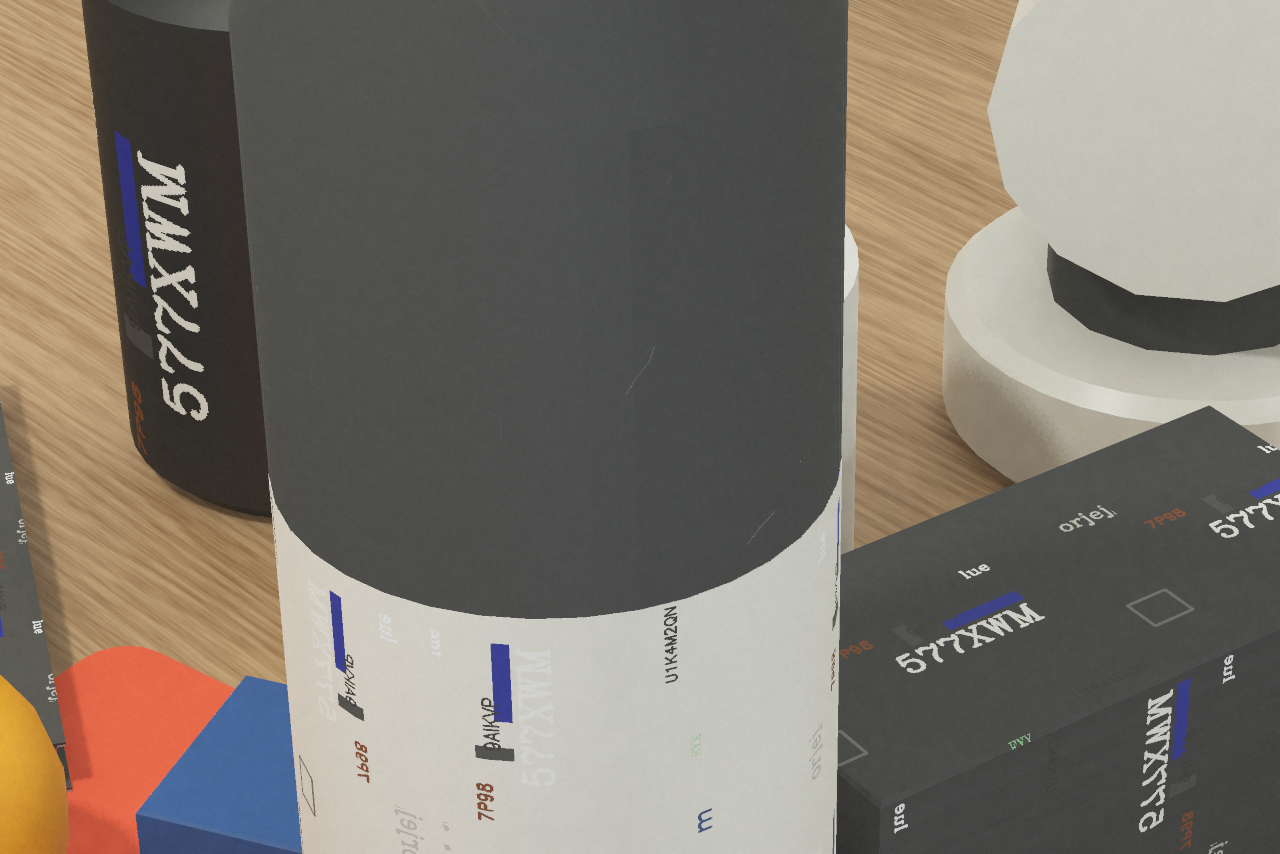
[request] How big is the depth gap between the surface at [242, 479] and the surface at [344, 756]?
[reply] Something like 26.4 centimeters.
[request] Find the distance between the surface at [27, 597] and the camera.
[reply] Its depth is about 75.3 centimeters.
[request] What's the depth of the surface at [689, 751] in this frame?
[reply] Maybe 51.6 centimeters.
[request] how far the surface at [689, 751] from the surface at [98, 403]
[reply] Approximately 36.5 centimeters.
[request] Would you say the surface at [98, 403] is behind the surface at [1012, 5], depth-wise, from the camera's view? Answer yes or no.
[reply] No
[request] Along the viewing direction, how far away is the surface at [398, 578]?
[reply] It's about 50.1 centimeters away.
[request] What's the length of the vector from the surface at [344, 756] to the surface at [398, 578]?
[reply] 4.1 centimeters or so.
